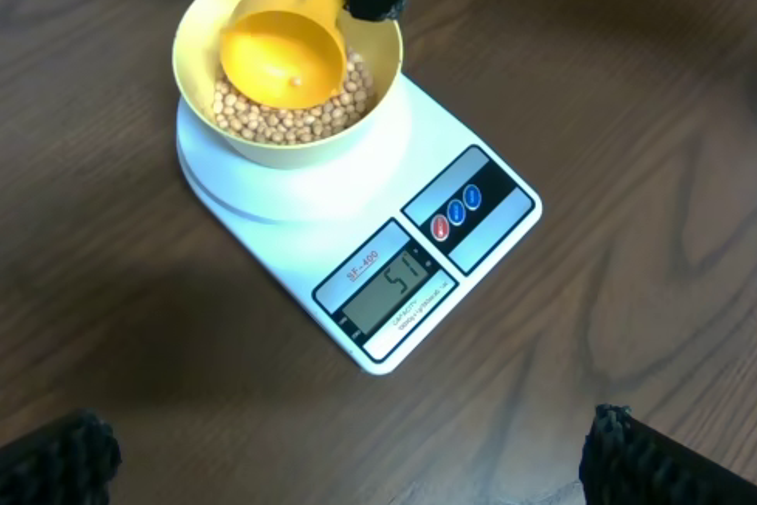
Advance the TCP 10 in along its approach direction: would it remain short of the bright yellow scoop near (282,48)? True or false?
false

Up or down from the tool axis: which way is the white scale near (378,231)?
down

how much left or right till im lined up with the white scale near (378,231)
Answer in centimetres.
right: 1.5 cm

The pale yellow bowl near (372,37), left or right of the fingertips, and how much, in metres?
right: 0.011 m

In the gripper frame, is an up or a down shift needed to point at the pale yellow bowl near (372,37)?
up

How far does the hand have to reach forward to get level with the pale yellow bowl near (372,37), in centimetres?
24.1 cm

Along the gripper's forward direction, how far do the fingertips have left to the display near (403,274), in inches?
7.3 in

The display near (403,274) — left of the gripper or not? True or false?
false

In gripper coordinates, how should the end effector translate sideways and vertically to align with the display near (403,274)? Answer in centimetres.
right: 2.9 cm, down: 5.9 cm

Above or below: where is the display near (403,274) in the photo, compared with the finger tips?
above

